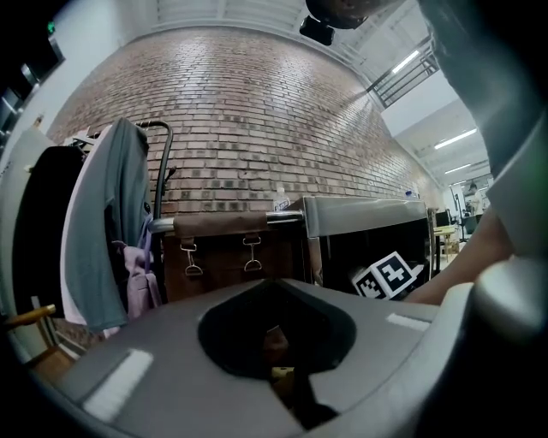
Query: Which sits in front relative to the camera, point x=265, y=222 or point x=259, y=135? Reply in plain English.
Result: Of the two, point x=265, y=222 and point x=259, y=135, the one nearest the camera is point x=265, y=222.
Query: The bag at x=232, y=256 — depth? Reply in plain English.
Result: The z-distance from the camera to the bag at x=232, y=256 is 209 mm.
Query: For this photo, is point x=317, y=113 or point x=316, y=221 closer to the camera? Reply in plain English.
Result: In the comparison between point x=317, y=113 and point x=316, y=221, the closer to the camera is point x=316, y=221.
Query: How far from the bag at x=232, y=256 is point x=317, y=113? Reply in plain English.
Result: As the crow flies, point x=317, y=113 to the bag at x=232, y=256 is 1417 mm.
